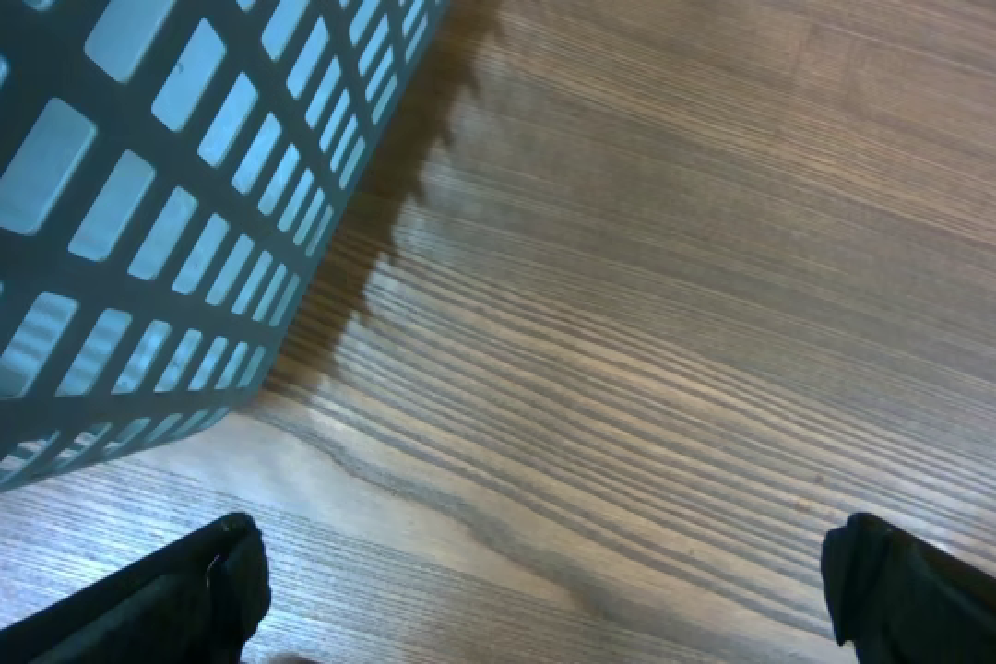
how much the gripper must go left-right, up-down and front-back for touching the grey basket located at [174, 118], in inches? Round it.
Left: 4 in, up: 2 in, forward: 3 in.
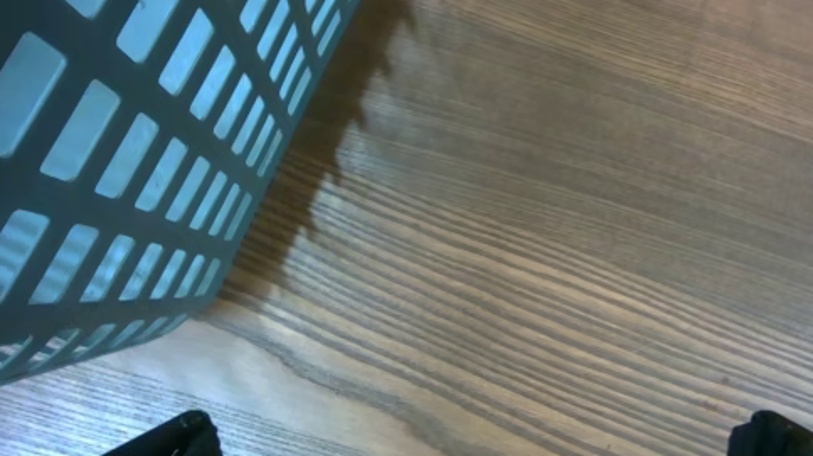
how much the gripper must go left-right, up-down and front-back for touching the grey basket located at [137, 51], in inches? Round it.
Left: 4 in, up: 2 in, forward: 3 in.
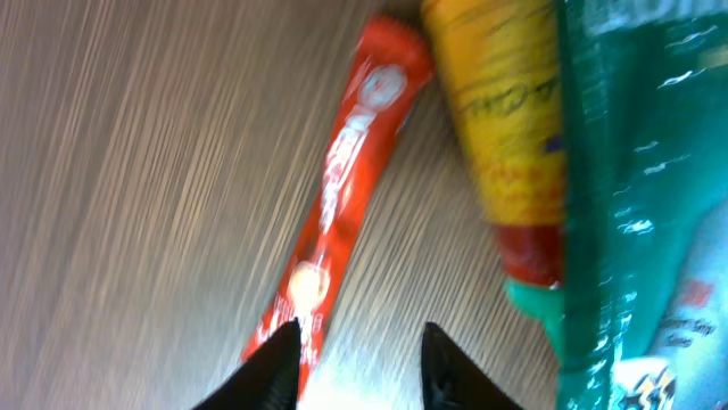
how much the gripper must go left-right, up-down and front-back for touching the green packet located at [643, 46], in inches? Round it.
Right: 3 in, up: 3 in, forward: 1 in.
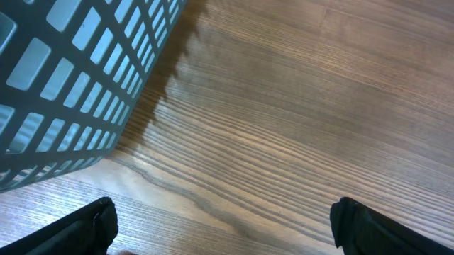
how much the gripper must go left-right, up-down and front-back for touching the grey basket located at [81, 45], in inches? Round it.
Left: 4 in, up: 2 in, forward: 3 in.
